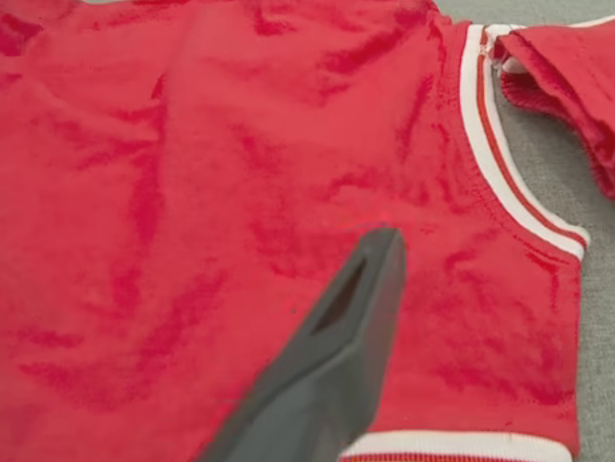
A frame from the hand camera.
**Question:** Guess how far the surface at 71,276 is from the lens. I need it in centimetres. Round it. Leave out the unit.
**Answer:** 23

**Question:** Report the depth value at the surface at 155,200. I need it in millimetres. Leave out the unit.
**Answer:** 250

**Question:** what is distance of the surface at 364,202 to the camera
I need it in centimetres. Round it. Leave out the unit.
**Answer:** 23

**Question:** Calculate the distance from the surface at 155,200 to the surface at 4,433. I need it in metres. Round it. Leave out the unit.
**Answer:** 0.09

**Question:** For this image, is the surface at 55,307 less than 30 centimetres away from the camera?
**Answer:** Yes.

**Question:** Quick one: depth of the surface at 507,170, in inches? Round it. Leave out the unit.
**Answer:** 10

